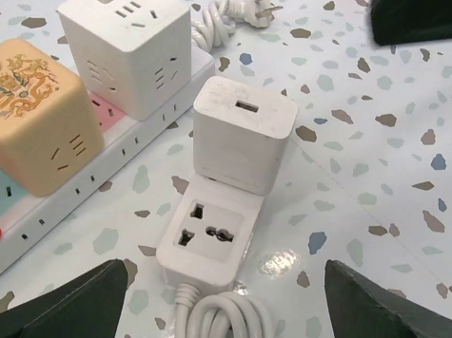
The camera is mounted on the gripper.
[request] In a top-to-bottom list of what's in the photo, would the strip be placed after the plug?
(A) no (B) yes
[reply] (B)
[request] Suppose the image is rotated 180 degrees. Which of the plug or the strip would end up nearer the top edge?
(A) the strip (B) the plug
[reply] (A)
